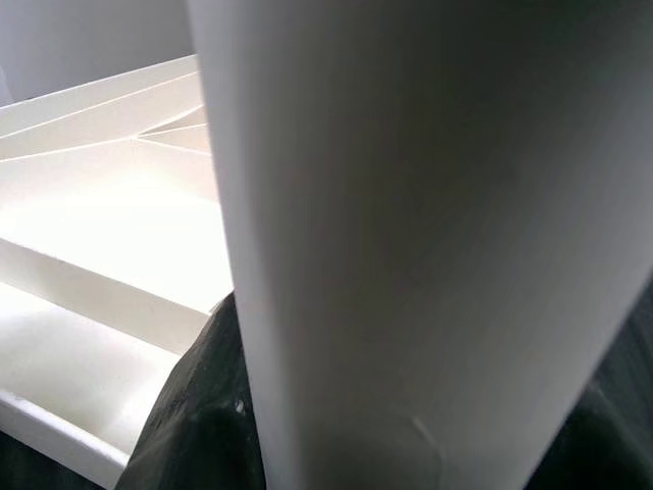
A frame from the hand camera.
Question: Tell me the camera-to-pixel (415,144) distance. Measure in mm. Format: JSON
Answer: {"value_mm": 47}

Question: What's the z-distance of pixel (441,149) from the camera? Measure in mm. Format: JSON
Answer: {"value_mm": 47}

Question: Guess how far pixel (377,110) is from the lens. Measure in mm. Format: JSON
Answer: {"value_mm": 46}

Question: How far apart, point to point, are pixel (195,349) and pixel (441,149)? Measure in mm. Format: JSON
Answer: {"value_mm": 48}

